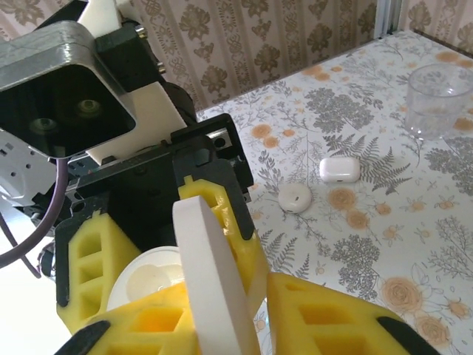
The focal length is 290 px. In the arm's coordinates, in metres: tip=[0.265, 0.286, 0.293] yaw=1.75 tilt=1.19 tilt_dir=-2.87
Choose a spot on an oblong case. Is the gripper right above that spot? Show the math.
Oblong case: at (340, 168)
Where the gripper would land: (242, 287)
Gap right in the picture ≈ 0.103 m
Gap up in the picture ≈ 0.266 m
Picture right, in the arm's axes = (cos(yaw), sin(yaw)) = (cos(1.75), sin(1.75)) = (-0.178, 0.984)
Picture up, in the arm's axes = (-sin(yaw), cos(yaw)) = (-0.984, -0.178)
Move = gap right × picture right + gap up × picture up = 0.103 × (-0.178, 0.984) + 0.266 × (-0.984, -0.178) = (-0.280, 0.054) m
Goal = tip + move = (0.265, 0.286) + (-0.280, 0.054) = (-0.015, 0.340) m
Distance to move = √((-0.280)² + 0.054²) = 0.285 m
Lined up (within 0.02 m)? 0.285 ≥ 0.02, so no
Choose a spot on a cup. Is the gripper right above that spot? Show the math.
Cup: at (436, 100)
Where the gripper would land: (242, 287)
Gap right in the picture ≈ 0.239 m
Gap up in the picture ≈ 0.301 m
Picture right, in the arm's axes = (cos(yaw), sin(yaw)) = (cos(1.75), sin(1.75)) = (-0.178, 0.984)
Picture up, in the arm's axes = (-sin(yaw), cos(yaw)) = (-0.984, -0.178)
Move = gap right × picture right + gap up × picture up = 0.239 × (-0.178, 0.984) + 0.301 × (-0.984, -0.178) = (-0.339, 0.182) m
Goal = tip + move = (0.265, 0.286) + (-0.339, 0.182) = (-0.074, 0.468) m
Distance to move = √((-0.339)² + 0.182²) = 0.385 m
Lined up (within 0.02 m)? 0.385 ≥ 0.02, so no
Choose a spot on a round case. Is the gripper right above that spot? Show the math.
Round case: at (295, 197)
Where the gripper would land: (242, 287)
Gap right in the picture ≈ 0.029 m
Gap up in the picture ≈ 0.227 m
Picture right, in the arm's axes = (cos(yaw), sin(yaw)) = (cos(1.75), sin(1.75)) = (-0.178, 0.984)
Picture up, in the arm's axes = (-sin(yaw), cos(yaw)) = (-0.984, -0.178)
Move = gap right × picture right + gap up × picture up = 0.029 × (-0.178, 0.984) + 0.227 × (-0.984, -0.178) = (-0.229, -0.012) m
Goal = tip + move = (0.265, 0.286) + (-0.229, -0.012) = (0.036, 0.274) m
Distance to move = √((-0.229)² + (-0.012)²) = 0.229 m
Lined up (within 0.02 m)? 0.229 ≥ 0.02, so no
